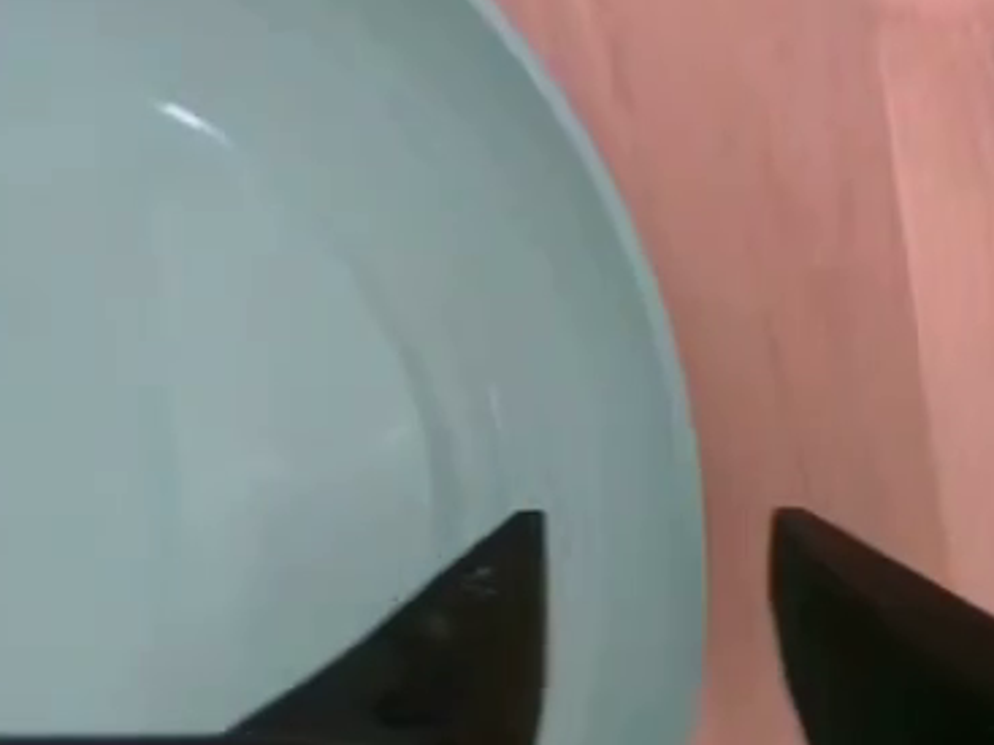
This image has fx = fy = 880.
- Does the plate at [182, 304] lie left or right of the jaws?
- Left, that's it.
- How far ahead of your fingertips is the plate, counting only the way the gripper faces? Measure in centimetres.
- 6.1 cm in the pointing direction.
